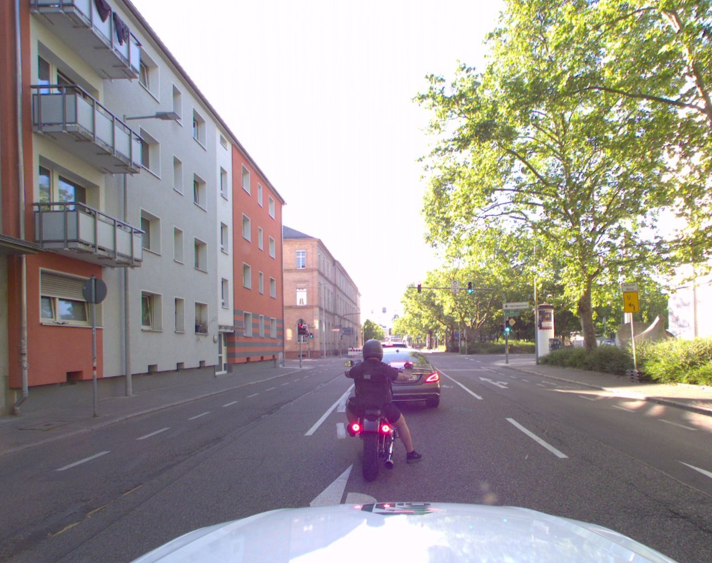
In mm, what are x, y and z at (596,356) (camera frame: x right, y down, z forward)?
(10601, 3212, 17543)

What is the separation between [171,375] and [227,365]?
236 inches

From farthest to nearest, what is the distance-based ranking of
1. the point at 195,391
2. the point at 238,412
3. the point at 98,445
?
1. the point at 195,391
2. the point at 238,412
3. the point at 98,445

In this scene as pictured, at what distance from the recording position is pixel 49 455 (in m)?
6.63

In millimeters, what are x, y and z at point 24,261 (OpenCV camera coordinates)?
(-7449, -357, 10413)

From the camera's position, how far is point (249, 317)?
83.5 ft

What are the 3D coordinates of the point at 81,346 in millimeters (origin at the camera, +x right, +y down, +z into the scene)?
(-7374, 1804, 12012)

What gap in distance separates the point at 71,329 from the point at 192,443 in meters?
6.79

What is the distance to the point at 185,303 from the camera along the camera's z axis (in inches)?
701

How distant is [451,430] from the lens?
6937mm

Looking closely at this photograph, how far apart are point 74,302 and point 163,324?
3528mm

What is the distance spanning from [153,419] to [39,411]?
3116mm

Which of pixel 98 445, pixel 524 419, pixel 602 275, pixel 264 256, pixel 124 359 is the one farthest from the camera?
pixel 264 256

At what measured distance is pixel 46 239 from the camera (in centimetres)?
1084

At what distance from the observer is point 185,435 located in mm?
7834

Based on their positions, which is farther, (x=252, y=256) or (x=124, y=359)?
(x=252, y=256)

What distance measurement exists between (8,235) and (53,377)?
3.38 metres

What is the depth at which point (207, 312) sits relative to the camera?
19775 mm

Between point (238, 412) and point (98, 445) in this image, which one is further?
point (238, 412)

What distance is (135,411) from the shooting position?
10.7 meters

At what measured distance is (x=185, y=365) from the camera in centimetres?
1735

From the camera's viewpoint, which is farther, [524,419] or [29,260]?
[29,260]

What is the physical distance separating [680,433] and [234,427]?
26.5 feet
